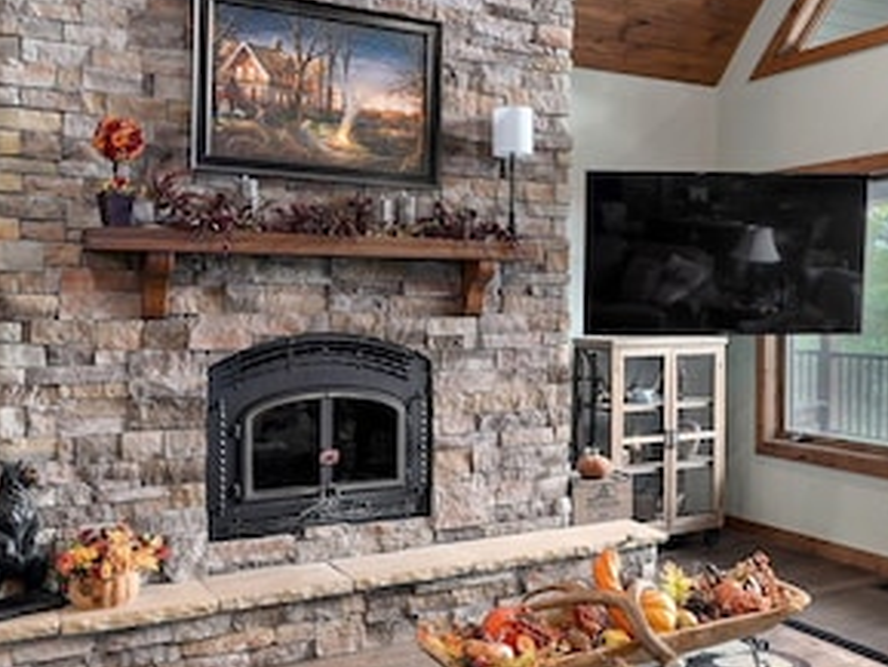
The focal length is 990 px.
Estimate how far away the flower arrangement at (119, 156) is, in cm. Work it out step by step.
Edge pixels: (119, 116), (119, 191)
True size ≈ 27.1 cm
Size in the image = 191 - 116 = 75 px
Distance from the camera = focal length × true size / size in the image = 990 × 27.1 / 75 = 357.7 cm
